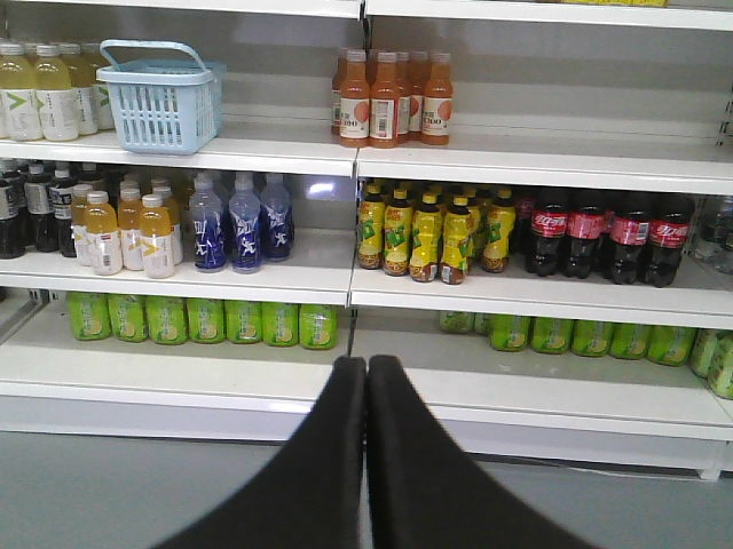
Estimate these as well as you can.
Which of point (26, 345) and the white shelf at (288, 154) is at the greater distance from the camera?
Answer: Point (26, 345).
Depth of the basket at (162, 96) from the viewer?
Answer: About 1.06 metres.
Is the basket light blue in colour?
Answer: Yes, the basket is light blue.
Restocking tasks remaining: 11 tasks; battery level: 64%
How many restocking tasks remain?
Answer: 11 tasks
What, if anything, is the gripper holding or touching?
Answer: The gripper does not appear to be holding or touching anything.
If I drew a straight line from point (649, 32) to the basket at (162, 96), how long would it be?
Answer: About 0.99 metres.
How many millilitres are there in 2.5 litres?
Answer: 2,500 millilitres
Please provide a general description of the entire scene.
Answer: The photo shows white shelves stocked with rows of bottled and canned drinks in various colours. A light blue basket stands on an upper shelf at the left, and a grey floor is visible below. A dark, blurred shape rises from the bottom edge in the foreground.
Which is at less depth: point (559, 514) or point (204, 356)?
Answer: Point (559, 514).
